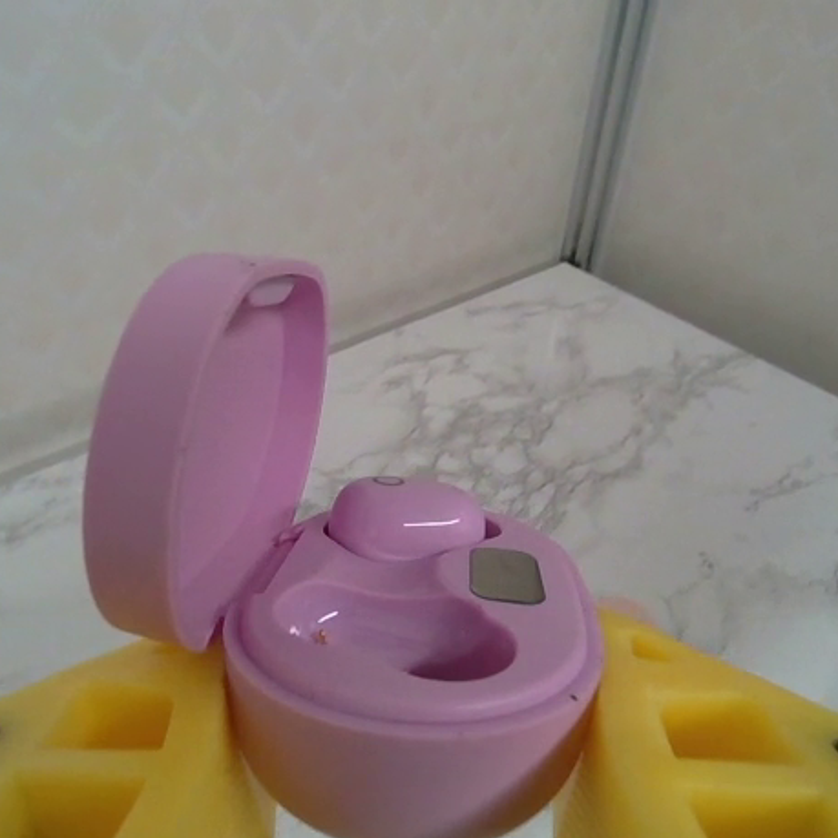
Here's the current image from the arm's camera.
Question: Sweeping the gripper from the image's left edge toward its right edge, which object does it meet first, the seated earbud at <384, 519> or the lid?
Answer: the lid

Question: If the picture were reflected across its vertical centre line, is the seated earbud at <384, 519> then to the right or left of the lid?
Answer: left

